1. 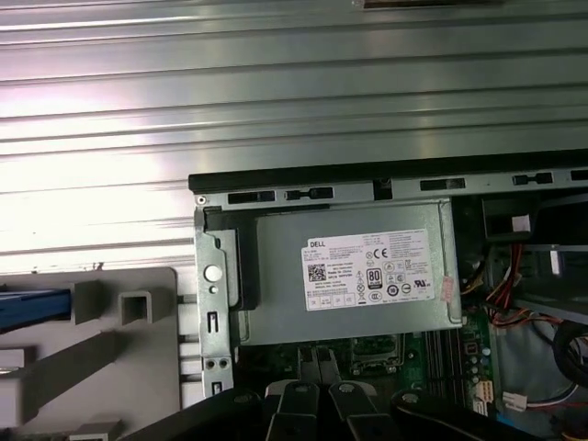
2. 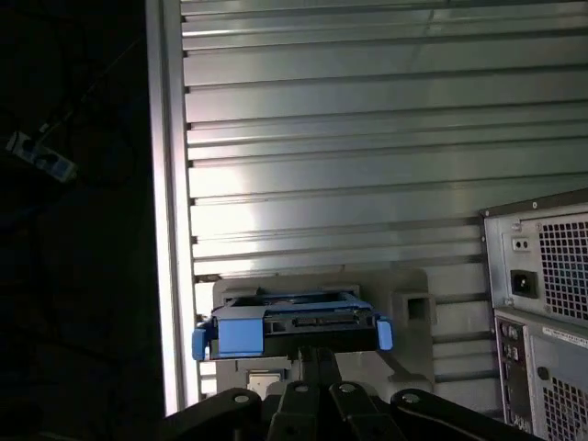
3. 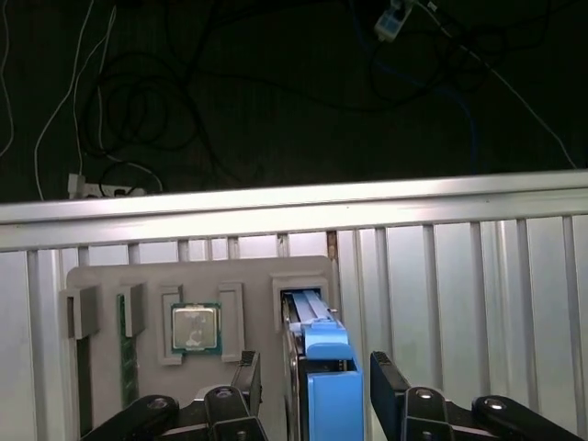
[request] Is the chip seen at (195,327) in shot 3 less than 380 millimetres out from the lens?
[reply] yes
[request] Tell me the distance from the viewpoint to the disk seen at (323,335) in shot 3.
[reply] 143 millimetres
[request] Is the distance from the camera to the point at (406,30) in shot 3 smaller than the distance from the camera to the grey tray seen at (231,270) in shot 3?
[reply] no
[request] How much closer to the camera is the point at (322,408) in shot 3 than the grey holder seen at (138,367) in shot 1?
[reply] 228 millimetres
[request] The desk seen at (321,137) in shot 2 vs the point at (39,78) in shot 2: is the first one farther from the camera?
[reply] no
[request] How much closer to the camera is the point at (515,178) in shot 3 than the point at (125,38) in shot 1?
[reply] 88 millimetres
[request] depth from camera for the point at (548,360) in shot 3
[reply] 300 millimetres
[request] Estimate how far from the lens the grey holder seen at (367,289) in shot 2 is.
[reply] 369 millimetres
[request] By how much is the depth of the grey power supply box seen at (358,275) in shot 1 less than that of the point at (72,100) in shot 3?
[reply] 901 millimetres
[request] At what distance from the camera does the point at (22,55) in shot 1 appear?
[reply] 384 millimetres
